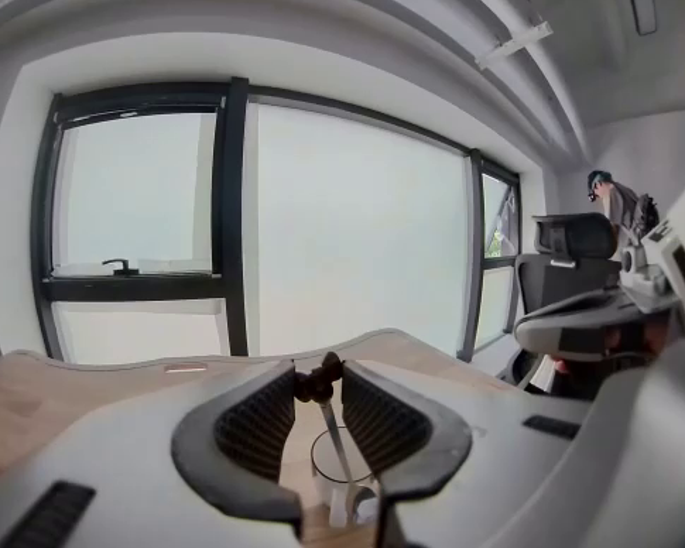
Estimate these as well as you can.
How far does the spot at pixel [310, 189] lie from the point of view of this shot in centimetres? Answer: Roughly 96.2 centimetres.
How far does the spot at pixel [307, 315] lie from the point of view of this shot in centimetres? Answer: Roughly 104.0 centimetres.
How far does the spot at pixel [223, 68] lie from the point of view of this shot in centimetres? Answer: Roughly 56.2 centimetres.
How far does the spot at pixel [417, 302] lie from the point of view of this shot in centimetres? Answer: Roughly 138.4 centimetres.
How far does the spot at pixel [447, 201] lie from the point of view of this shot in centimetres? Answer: Roughly 141.4 centimetres.
